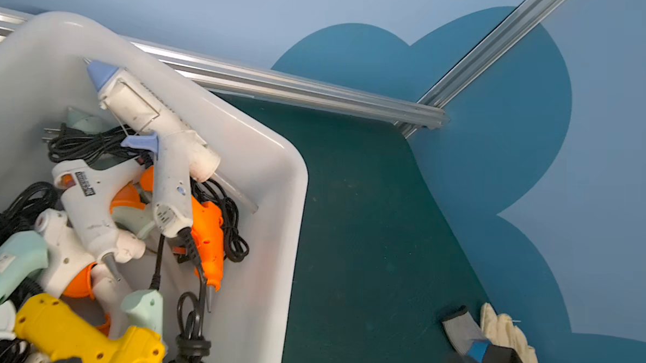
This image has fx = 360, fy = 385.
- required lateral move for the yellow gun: Left
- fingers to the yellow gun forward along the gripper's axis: 122 millimeters
